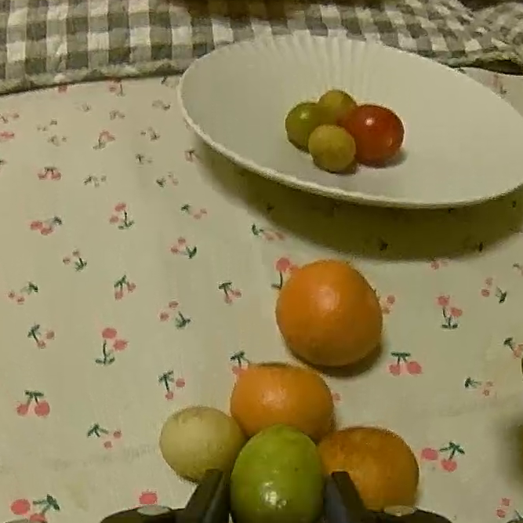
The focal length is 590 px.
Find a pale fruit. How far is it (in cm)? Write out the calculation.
Position in the image: (200, 441)
Endpoints: (182, 477), (216, 408)
Size in pixels = sqrt((216 - 182)^2 + (477 - 408)^2) = 77 px
Actual size ≈ 2.5 cm
Depth = focal length * actual size / size in pixels = 590 * 2.5 / 77 = 19.2 cm
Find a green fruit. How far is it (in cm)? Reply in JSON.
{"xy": [277, 484], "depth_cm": 14.7}
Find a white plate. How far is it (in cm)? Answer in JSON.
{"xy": [473, 157], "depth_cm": 32.5}
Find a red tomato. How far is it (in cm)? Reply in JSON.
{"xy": [376, 133], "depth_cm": 31.9}
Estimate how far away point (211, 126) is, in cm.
29.8
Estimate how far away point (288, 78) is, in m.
0.366
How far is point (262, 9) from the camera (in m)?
0.409
